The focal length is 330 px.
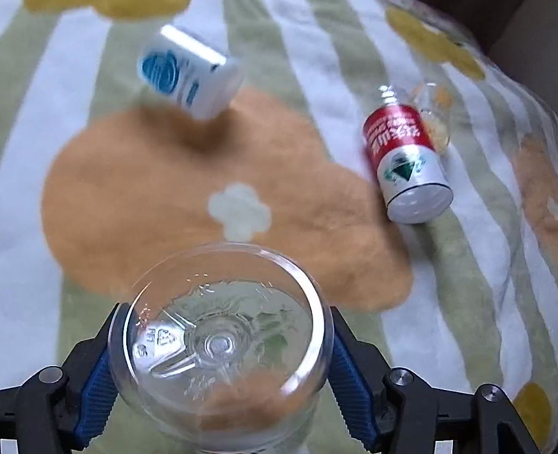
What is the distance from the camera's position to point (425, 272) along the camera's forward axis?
260mm

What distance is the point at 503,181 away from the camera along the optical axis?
39.2 centimetres

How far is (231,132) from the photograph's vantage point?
0.27m

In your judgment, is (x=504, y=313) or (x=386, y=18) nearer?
(x=504, y=313)

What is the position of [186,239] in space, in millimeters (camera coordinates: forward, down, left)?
(210, 8, 60)

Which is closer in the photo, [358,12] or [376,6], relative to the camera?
[358,12]

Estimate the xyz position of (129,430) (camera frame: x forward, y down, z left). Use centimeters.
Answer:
(14.1, 11.0, 7.5)

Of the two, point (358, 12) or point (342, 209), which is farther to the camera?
point (358, 12)

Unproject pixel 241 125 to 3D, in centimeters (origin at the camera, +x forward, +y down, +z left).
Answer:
(28.0, -8.9, 3.1)

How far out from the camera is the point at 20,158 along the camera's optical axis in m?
0.19

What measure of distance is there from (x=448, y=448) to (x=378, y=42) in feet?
1.59

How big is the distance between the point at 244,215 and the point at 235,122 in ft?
0.31

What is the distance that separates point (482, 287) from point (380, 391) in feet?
0.85

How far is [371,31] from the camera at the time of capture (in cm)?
43.0

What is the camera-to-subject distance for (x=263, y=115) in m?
0.29

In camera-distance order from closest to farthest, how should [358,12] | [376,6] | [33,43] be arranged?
[33,43] → [358,12] → [376,6]

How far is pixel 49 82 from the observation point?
0.23 metres

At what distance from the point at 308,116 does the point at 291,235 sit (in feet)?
0.45

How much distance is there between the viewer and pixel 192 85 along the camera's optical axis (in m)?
0.23

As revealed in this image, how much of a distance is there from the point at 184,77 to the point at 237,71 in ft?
0.14

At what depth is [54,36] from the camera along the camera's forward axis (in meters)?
0.26

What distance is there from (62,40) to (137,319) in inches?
13.12

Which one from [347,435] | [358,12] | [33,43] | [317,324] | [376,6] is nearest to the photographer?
[317,324]
